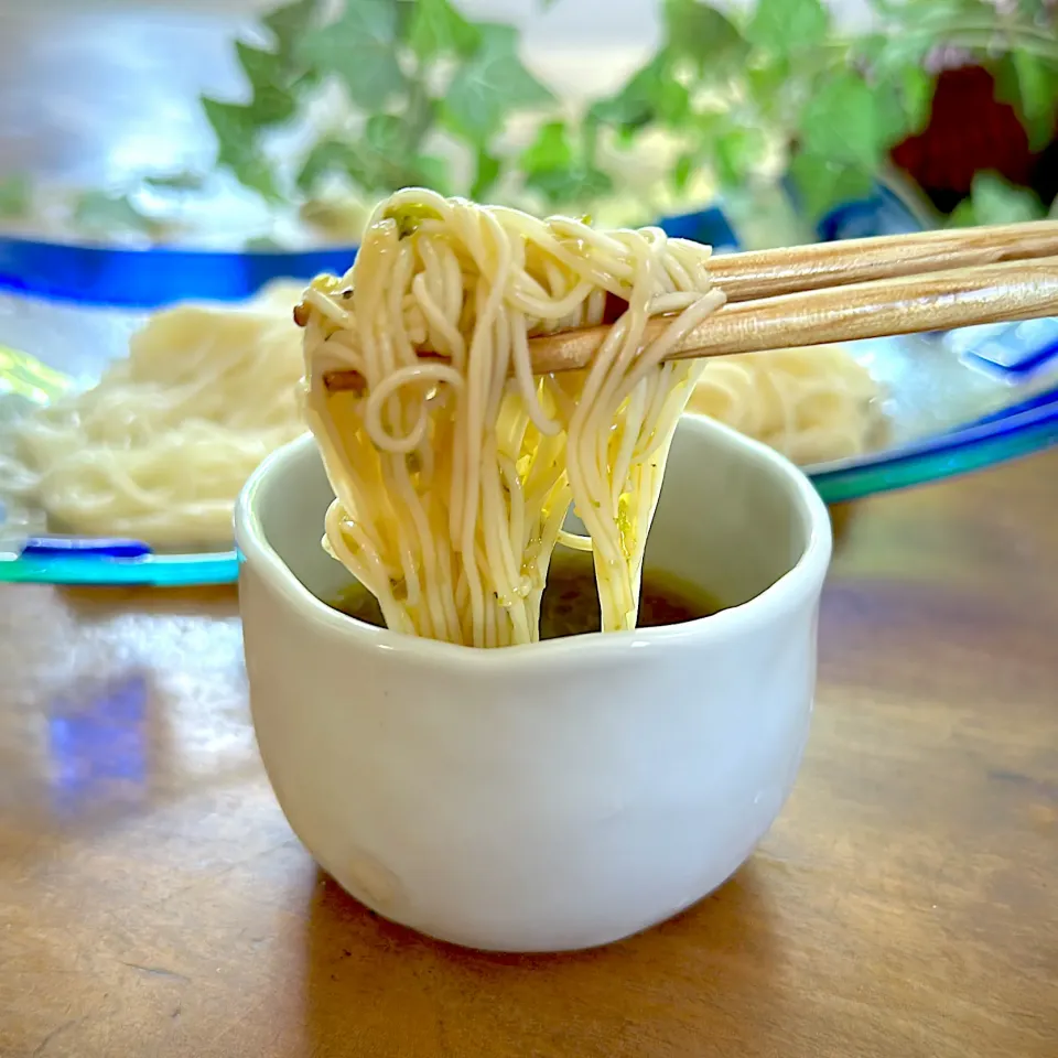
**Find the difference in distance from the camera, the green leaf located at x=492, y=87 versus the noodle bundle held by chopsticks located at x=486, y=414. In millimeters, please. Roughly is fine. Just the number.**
267

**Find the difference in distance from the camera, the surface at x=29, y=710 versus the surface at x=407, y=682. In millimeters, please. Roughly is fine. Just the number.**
91

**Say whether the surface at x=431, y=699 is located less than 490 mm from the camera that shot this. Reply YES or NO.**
YES

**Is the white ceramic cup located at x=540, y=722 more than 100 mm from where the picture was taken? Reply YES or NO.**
YES

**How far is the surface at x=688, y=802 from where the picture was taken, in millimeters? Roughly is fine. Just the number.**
265

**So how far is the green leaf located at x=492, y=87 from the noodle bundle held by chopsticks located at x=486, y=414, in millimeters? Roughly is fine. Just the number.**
291

